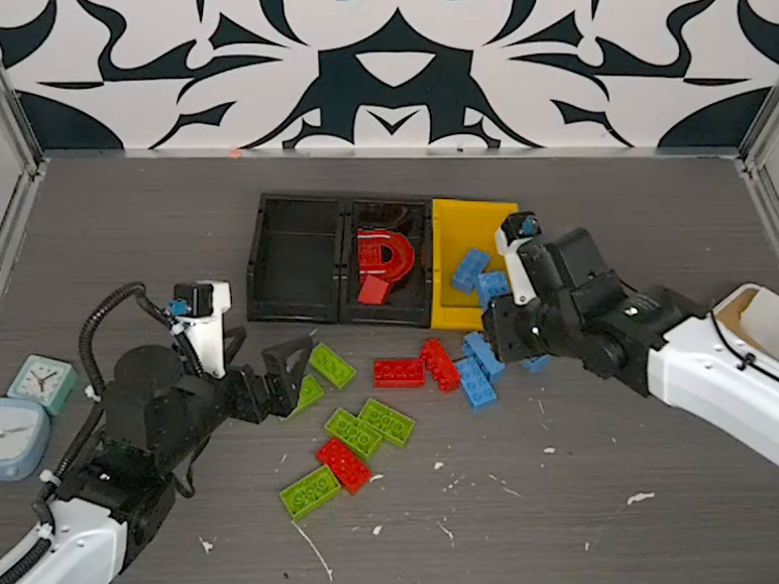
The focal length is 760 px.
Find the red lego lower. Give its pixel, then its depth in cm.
(353, 474), 89.8 cm
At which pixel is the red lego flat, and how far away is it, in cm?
(390, 373), 97.7 cm
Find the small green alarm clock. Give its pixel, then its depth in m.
(33, 380), 0.953 m
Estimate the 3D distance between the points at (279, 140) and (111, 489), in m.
0.738
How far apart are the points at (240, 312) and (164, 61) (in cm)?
41.0
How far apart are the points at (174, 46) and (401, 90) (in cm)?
34.7
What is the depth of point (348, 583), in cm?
82.4
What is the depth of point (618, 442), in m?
0.943
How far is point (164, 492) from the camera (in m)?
0.643
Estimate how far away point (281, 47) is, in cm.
114.5
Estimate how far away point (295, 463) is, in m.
0.917
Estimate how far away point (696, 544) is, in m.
0.853
